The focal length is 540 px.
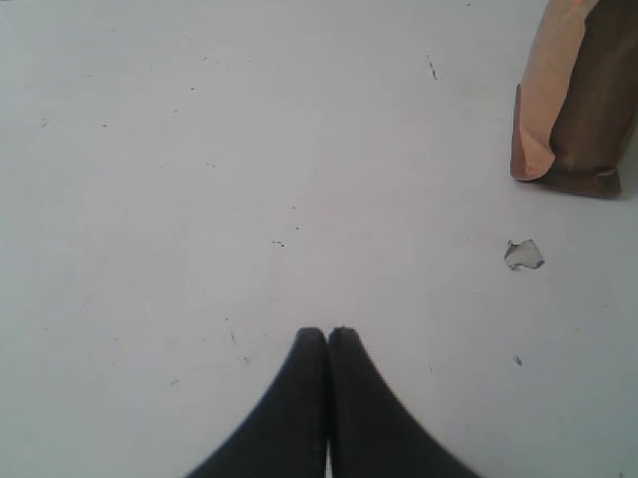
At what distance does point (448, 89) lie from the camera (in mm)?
429

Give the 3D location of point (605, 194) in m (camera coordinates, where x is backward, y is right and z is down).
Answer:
(-0.324, 0.171, -0.027)

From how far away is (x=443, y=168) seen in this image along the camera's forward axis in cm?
35.7

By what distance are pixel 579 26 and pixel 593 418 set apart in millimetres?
182

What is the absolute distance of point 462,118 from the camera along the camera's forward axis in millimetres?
397

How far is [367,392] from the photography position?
0.291ft

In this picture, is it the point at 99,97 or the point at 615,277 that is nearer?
the point at 615,277

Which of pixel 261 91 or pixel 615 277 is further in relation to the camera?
pixel 261 91

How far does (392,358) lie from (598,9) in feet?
0.64

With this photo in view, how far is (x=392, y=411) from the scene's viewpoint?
0.08m

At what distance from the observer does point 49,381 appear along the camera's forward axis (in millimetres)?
264

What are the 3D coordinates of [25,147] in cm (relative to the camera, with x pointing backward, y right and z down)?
(-41.4, -22.4, -7.0)

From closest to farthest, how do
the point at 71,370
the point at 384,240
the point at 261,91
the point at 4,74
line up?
the point at 71,370
the point at 384,240
the point at 261,91
the point at 4,74

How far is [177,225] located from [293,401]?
26.7cm

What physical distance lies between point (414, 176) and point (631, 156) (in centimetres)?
14.0

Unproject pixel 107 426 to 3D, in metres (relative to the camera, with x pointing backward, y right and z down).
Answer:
(-0.245, -0.094, 0.083)

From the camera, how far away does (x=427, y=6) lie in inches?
21.33

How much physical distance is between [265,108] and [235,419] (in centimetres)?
26.2

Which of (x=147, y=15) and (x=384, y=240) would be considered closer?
(x=384, y=240)

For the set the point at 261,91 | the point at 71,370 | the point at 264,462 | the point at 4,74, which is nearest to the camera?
the point at 264,462

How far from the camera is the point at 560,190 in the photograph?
33.3cm

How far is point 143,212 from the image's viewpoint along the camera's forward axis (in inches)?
13.74

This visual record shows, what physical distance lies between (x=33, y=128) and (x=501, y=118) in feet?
1.19
